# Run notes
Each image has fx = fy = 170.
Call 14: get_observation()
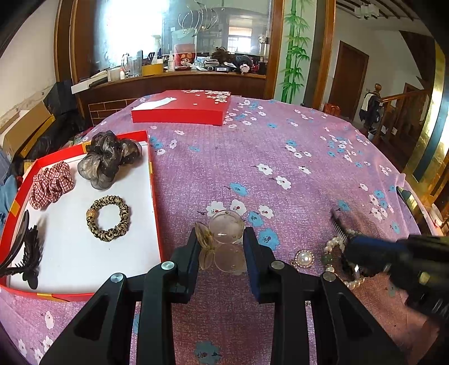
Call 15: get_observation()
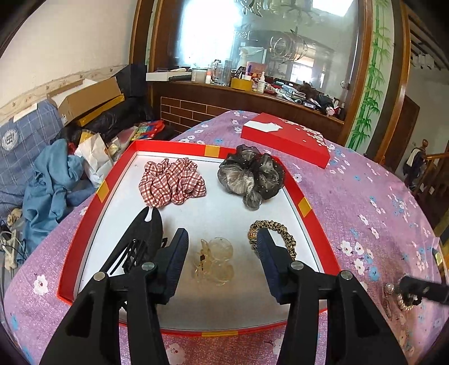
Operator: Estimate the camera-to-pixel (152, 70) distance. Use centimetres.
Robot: approximately 91.1 centimeters
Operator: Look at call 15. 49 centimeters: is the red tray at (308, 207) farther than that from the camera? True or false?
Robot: false
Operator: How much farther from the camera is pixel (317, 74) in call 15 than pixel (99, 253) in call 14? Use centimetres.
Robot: 54.3 centimeters
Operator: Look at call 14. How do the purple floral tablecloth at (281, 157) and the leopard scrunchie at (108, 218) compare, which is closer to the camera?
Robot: the leopard scrunchie
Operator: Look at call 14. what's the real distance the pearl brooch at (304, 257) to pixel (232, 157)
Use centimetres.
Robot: approximately 18.8 centimeters
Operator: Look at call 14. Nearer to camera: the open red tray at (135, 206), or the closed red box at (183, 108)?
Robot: the open red tray
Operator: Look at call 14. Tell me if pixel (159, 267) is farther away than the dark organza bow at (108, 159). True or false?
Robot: false
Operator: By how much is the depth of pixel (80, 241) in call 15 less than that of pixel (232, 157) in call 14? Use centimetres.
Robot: 15.7 centimeters
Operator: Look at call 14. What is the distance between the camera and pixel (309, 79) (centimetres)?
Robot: approximately 70.3 centimeters
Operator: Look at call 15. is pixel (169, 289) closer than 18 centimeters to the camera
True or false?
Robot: true
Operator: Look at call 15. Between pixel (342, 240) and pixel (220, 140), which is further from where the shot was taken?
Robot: pixel (220, 140)
